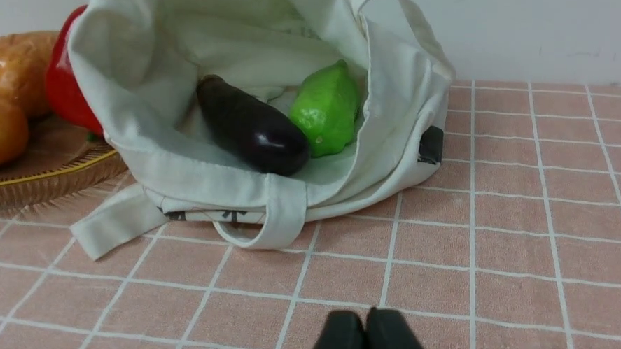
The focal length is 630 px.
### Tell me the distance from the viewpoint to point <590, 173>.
~41.4 cm

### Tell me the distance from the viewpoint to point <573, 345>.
~10.1 cm

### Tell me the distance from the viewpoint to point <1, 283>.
~33.2 cm

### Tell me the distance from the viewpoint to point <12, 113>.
~43.0 cm

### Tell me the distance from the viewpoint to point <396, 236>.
~36.2 cm

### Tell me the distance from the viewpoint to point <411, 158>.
~37.9 cm

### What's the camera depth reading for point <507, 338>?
~29.8 cm

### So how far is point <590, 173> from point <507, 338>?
~16.7 cm

